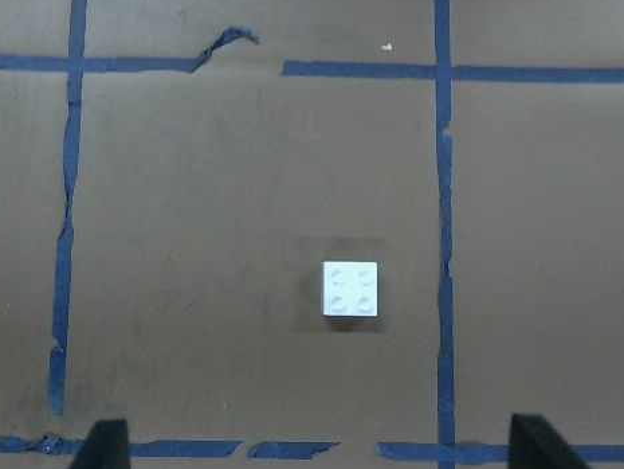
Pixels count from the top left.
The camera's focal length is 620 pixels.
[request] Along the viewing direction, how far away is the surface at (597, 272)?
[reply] 40.7 centimetres
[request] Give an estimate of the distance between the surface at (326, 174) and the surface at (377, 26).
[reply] 10.4 centimetres
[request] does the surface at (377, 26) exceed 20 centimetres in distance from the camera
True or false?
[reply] true
